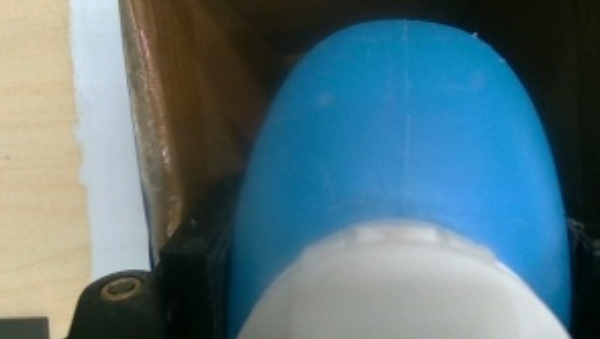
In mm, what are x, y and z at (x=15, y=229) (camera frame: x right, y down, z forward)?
(-179, 38, 291)

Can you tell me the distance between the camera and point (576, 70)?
9.6 cm

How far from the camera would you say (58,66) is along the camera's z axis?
0.927 feet

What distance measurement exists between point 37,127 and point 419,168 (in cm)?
28.6

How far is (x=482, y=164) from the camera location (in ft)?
0.222

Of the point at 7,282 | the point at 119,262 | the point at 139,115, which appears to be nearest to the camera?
the point at 139,115

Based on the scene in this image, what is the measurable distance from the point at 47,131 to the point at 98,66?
0.055 metres

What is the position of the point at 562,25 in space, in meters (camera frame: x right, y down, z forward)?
(0.062, -0.034, 0.100)

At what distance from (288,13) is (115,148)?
0.564 feet

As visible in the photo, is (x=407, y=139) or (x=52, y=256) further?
(x=52, y=256)

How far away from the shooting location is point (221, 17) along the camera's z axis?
0.125 metres

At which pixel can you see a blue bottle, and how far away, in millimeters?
[401, 160], 67 millimeters

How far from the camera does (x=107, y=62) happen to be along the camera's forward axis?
0.884ft

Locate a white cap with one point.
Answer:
(405,327)

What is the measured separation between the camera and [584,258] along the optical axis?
68 mm

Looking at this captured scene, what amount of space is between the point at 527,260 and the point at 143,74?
0.074 meters

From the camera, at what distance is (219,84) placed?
0.392 ft

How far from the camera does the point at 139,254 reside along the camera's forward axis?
10.55 inches

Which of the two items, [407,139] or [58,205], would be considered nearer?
[407,139]
